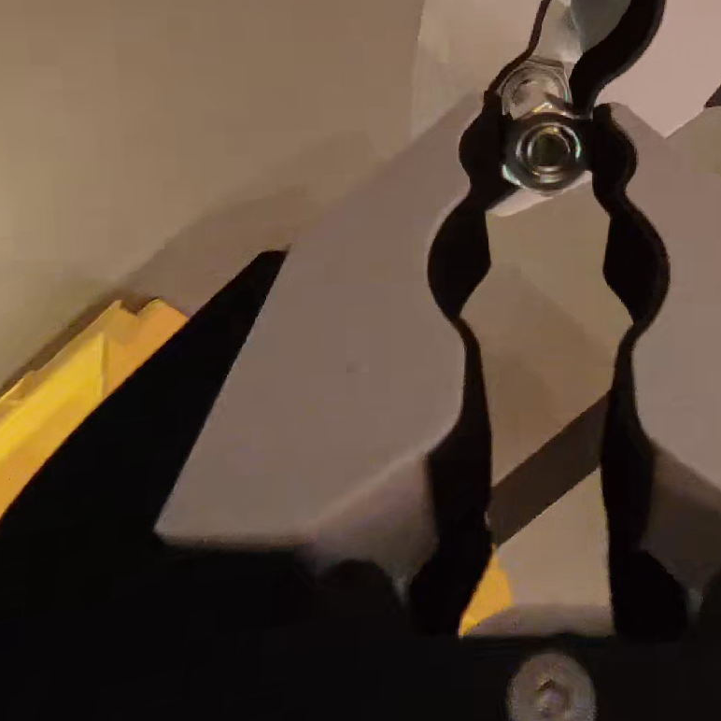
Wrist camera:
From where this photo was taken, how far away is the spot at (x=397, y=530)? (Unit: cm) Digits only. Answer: 7.4
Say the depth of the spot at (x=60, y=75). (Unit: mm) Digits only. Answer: 359
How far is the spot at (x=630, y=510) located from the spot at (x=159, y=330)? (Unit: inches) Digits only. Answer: 14.5
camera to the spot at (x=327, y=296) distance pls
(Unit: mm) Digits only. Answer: 92
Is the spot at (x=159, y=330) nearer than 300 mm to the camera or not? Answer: no
